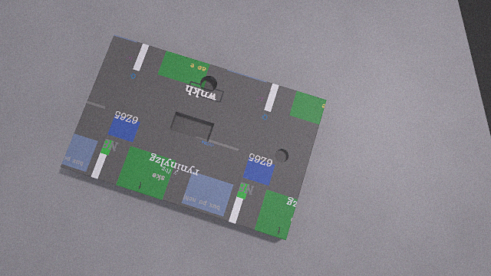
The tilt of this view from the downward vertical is 10°.
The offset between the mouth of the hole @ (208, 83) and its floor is 0.9 cm.
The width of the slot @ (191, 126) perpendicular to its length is 1.6 cm.
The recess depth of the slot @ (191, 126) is 0.6 cm.
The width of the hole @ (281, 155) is 1.1 cm.
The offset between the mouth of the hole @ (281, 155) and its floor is 0.4 cm.
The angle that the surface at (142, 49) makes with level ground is 0°.
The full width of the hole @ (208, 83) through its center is 1.4 cm.
